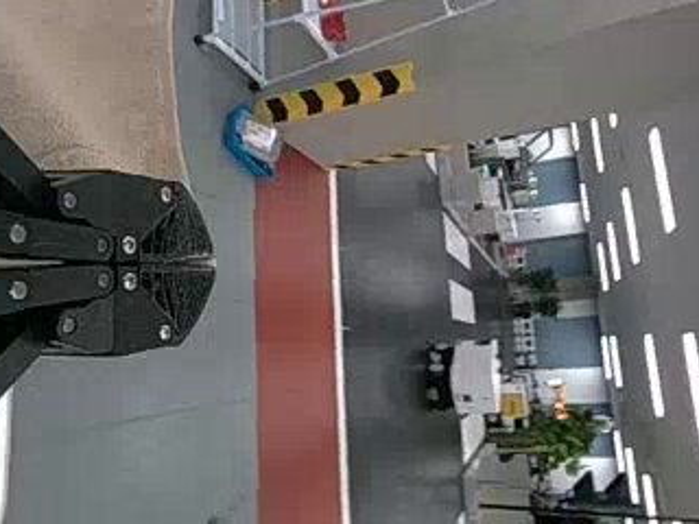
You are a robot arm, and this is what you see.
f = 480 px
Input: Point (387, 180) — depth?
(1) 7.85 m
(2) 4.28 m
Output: (2)
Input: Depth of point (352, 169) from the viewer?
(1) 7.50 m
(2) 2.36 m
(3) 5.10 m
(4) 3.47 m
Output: (4)
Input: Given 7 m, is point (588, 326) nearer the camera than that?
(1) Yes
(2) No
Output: (2)
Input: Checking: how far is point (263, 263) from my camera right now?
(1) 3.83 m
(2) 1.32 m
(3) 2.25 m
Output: (3)
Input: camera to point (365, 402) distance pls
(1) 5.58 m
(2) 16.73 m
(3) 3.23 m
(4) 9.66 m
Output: (3)
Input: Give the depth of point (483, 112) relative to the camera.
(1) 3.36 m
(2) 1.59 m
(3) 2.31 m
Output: (3)
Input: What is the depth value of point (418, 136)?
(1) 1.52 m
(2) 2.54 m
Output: (2)
